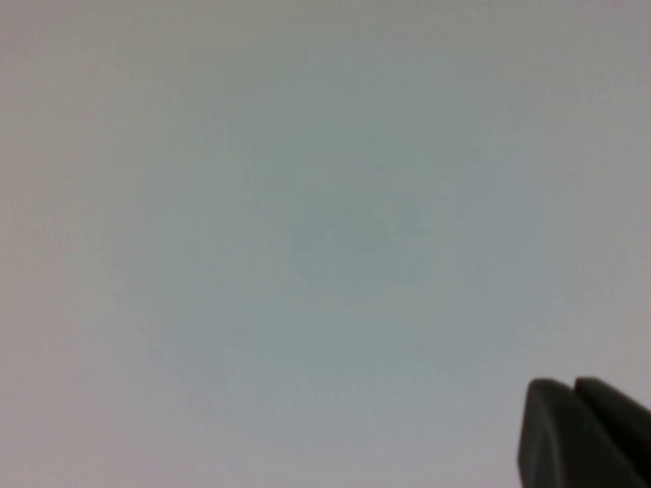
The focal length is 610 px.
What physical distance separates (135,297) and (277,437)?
11.0cm

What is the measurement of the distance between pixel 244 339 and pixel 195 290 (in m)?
0.038

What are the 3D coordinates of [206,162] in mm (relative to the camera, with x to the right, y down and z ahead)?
(-58, -47, 324)

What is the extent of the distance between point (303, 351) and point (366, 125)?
12.6 cm

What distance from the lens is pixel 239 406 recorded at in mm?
341

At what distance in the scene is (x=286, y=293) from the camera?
33.1 cm

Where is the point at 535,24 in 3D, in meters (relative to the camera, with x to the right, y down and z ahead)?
(0.110, -0.114, 0.312)

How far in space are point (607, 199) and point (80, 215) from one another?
276mm

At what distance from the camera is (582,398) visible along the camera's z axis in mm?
103

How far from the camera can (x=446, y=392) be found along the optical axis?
33.4 cm

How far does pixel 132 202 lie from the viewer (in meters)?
0.330

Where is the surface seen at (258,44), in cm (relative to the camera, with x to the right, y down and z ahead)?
(-3.0, -10.7, 31.8)

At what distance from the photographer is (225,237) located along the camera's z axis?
0.329 metres

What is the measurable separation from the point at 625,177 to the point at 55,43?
0.990 ft

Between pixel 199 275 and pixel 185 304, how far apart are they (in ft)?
0.060

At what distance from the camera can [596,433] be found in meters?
0.090

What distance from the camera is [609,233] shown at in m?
0.319

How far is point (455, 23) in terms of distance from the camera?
12.34 inches
